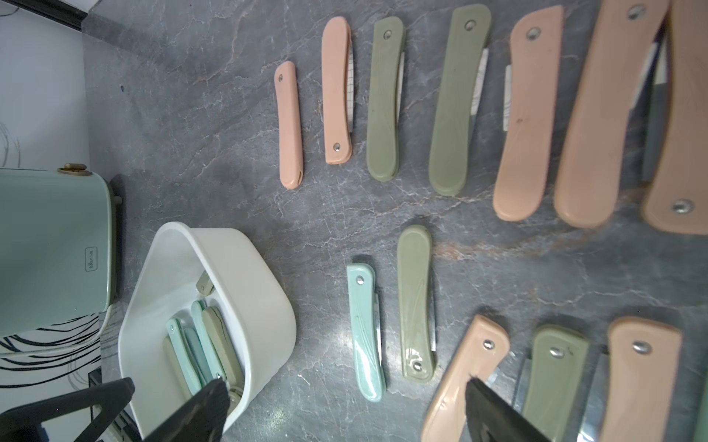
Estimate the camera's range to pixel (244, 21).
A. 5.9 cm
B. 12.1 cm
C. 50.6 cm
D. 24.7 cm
D
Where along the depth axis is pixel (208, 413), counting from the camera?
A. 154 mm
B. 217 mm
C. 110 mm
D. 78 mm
D
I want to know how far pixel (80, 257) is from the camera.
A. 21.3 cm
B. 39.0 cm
B
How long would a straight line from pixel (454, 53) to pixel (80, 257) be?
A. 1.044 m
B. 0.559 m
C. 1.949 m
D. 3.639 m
B
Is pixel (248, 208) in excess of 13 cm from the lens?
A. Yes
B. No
A
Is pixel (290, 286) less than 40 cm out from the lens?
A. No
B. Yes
B
